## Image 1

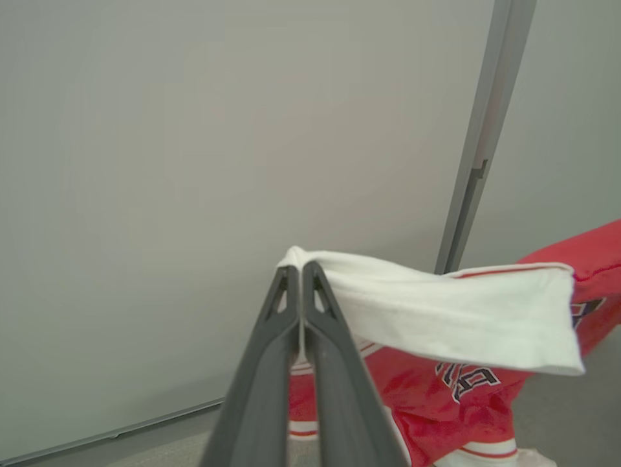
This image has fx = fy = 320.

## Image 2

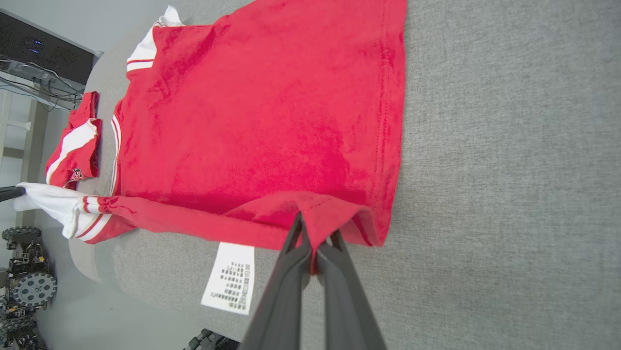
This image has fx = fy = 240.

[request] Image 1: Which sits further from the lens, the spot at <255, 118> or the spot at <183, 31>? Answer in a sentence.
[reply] The spot at <255, 118> is farther.
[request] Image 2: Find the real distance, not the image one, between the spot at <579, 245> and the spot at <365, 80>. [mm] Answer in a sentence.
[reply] They're about 164 mm apart.
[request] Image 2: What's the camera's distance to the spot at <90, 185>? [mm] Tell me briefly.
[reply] Depth: 419 mm.
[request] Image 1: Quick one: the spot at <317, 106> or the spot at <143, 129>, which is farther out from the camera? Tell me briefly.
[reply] Looks like the spot at <317, 106>.
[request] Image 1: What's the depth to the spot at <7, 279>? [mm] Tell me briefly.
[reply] 309 mm from the camera.
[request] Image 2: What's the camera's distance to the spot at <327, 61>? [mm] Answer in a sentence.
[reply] The spot at <327, 61> sits about 195 mm away.
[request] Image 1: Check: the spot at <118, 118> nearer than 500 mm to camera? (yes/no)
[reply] Yes.
